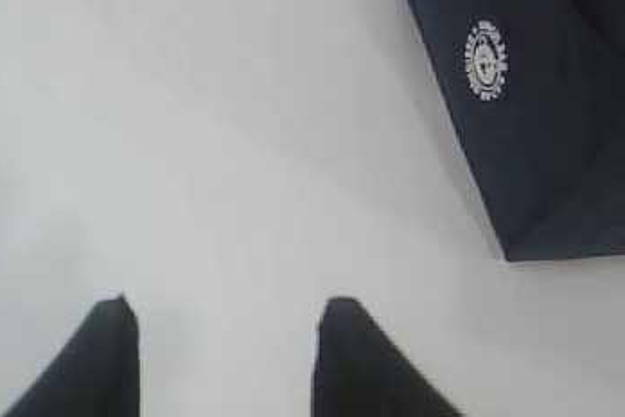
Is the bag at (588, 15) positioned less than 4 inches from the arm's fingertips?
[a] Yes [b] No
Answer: b
